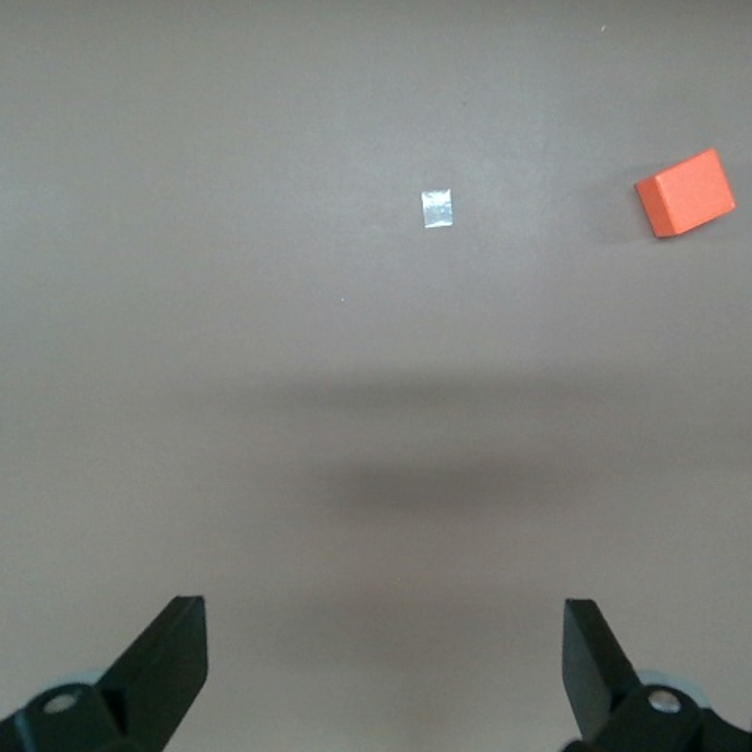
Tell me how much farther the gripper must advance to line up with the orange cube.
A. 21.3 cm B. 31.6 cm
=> B
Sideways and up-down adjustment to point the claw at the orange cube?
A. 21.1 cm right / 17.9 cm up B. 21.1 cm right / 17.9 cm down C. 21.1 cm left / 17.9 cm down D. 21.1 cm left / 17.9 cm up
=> A
